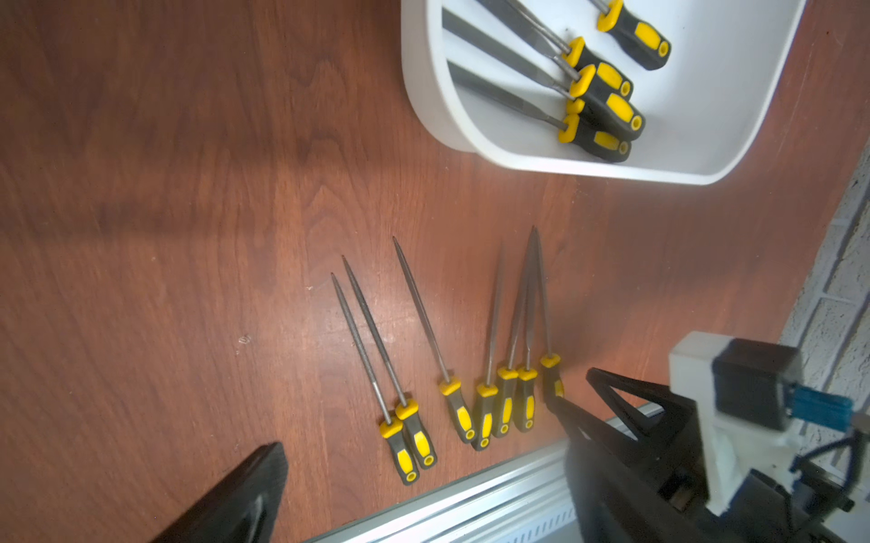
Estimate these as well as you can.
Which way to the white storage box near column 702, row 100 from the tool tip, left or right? right
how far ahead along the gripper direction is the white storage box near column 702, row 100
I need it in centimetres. 19.3
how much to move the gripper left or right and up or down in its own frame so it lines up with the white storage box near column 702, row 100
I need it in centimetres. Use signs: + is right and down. [20.2, -9.7]
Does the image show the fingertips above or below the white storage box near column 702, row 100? below
